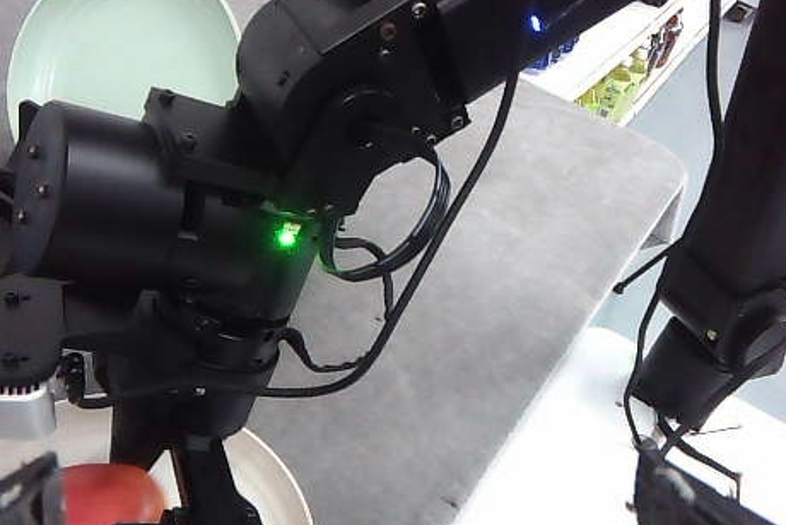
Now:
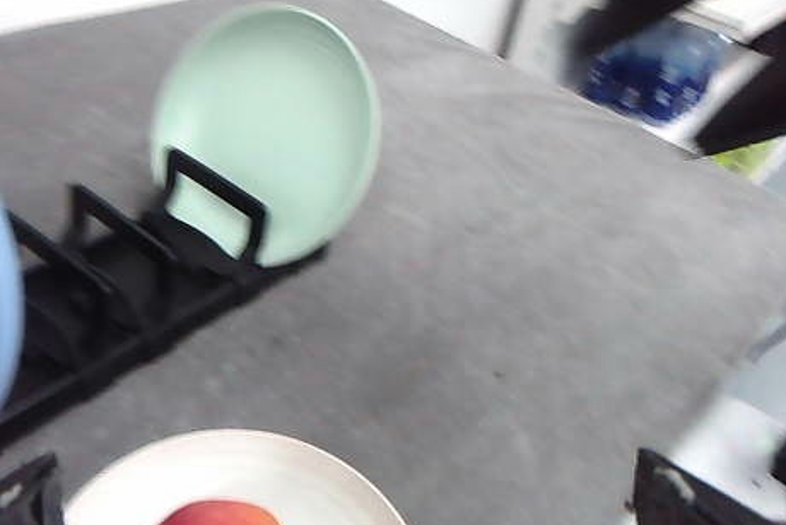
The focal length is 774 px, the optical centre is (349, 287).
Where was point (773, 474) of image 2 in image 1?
[634, 394]
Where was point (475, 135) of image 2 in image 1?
hidden
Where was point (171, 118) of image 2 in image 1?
[27, 71]
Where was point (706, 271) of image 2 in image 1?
[573, 209]
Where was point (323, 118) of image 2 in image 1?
[187, 67]
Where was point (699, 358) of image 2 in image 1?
[567, 292]
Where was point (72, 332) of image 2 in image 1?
out of view
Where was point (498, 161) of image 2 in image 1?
hidden
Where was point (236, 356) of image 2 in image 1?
hidden
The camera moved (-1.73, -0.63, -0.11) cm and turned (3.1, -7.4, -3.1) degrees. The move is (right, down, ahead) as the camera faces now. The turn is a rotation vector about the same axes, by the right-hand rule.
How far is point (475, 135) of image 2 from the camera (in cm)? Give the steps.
In image 1: hidden, so can't triangulate
Estimated depth ≈ 88.5 cm
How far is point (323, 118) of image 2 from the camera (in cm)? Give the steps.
In image 1: (187, 67)
Lens distortion: small
Corrected for the turn = (187, 67) rotated by (-3.1, 7.4, 3.1) degrees = (301, 110)
Parallax in x = 301 − 323 = -22 px
Pixels from centre = 301 − 349 = -48 px
Depth = (focal length × move right − pixels from centre × move ahead) / parallax = (774 × (-1.73) − (-48) × (-0.11)) / (-22) = (-1339.02 − 5.28) / (-22) = -1344.3 / (-22) = 61.1 cm
